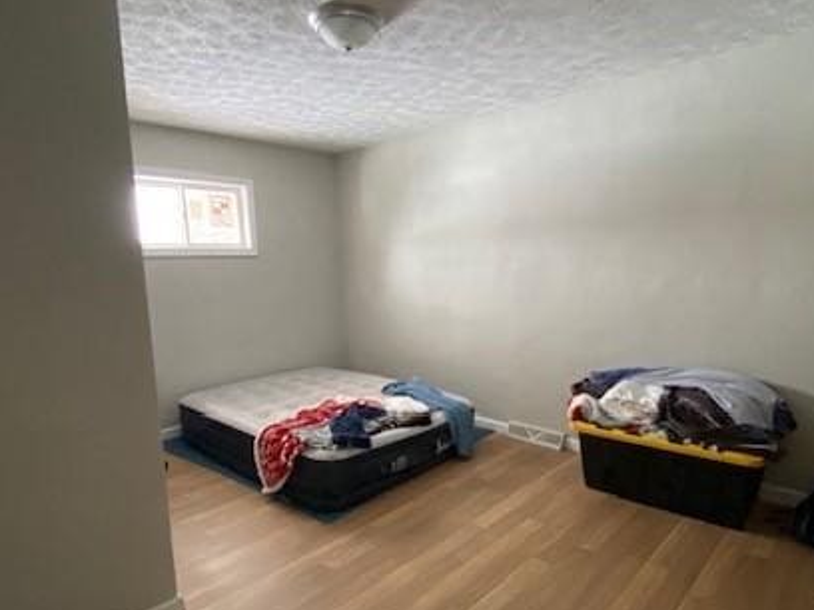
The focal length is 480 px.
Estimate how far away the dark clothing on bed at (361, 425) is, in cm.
284.4
